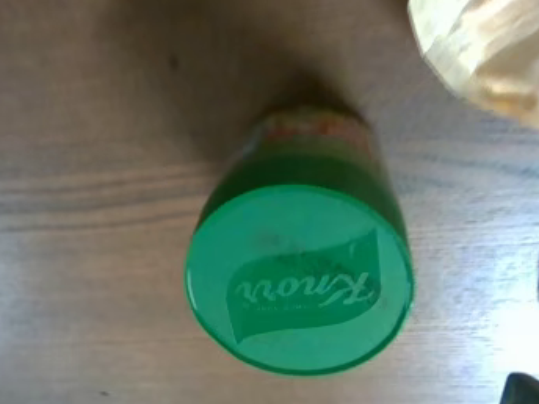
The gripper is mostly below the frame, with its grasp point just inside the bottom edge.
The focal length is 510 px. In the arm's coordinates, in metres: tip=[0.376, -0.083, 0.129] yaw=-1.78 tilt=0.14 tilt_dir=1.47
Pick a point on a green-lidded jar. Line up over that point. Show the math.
Green-lidded jar: pixel (296, 273)
Going straight down, the gripper lands at: (266, 258)
Gap right in the picture: about 0.009 m
Gap up in the picture: about -0.003 m
Picture right, in the arm's axes = (cos(yaw), sin(yaw)) = (cos(-1.78), sin(-1.78)) = (-0.208, -0.978)
Picture up, in the arm's axes = (-sin(yaw), cos(yaw)) = (0.978, -0.208)
Move = gap right * picture right + gap up * picture up = 0.009 * (-0.208, -0.978) + (-0.003) * (0.978, -0.208) = (-0.005, -0.008) m
Goal = tip + move = (0.376, -0.083) + (-0.005, -0.008) = (0.371, -0.091) m
Length of the move = sqrt((-0.005)^2 + (-0.008)^2) = 0.009 m
Already lined up (within 0.02 m)? 0.009 < 0.02, so yes
